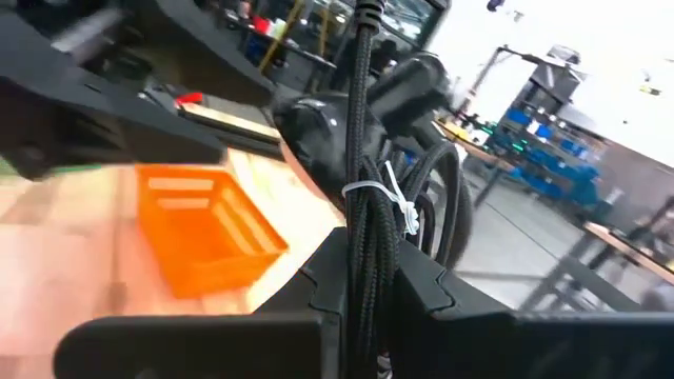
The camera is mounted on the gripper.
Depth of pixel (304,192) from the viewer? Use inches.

The depth is 24.8 inches.

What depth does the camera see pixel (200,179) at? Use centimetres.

I'd estimate 41.0 centimetres.

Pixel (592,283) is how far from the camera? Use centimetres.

Roughly 229.8 centimetres from the viewpoint.

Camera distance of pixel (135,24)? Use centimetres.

It's 15.5 centimetres away.

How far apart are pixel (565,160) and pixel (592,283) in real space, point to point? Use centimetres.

It's about 259.1 centimetres.

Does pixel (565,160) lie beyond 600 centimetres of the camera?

no

